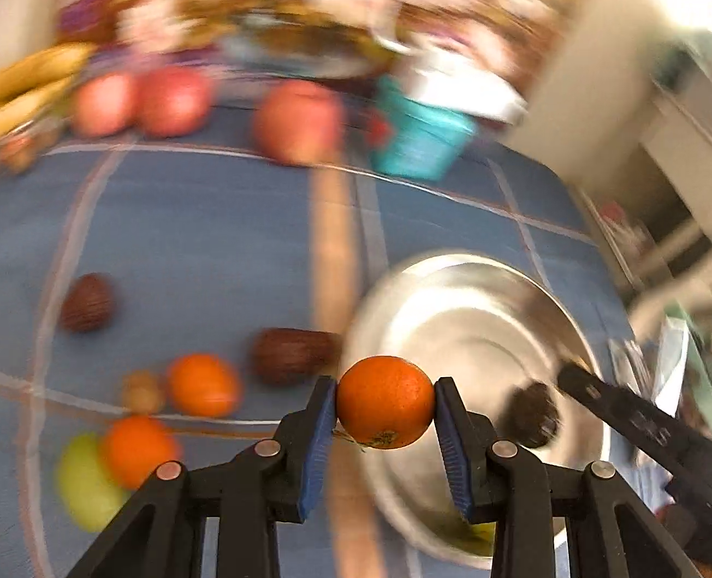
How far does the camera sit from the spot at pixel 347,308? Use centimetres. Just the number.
22.7

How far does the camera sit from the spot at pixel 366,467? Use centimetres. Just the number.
15.3

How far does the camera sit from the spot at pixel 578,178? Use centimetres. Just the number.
51.2

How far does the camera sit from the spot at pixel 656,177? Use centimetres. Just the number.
48.8

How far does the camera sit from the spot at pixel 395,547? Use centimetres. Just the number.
15.7

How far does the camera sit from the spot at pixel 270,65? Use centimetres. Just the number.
28.3

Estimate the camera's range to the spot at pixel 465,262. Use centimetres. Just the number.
24.8

